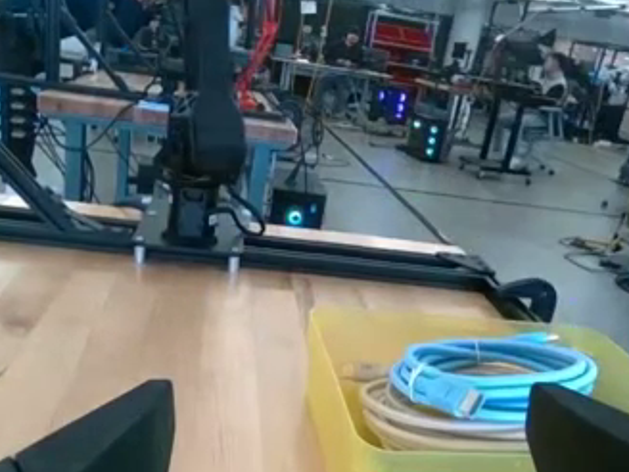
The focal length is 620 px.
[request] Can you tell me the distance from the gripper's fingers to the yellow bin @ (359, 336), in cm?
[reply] about 39.4 cm
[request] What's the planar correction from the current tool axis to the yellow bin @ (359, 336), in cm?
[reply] right: 3.7 cm, then down: 14.5 cm
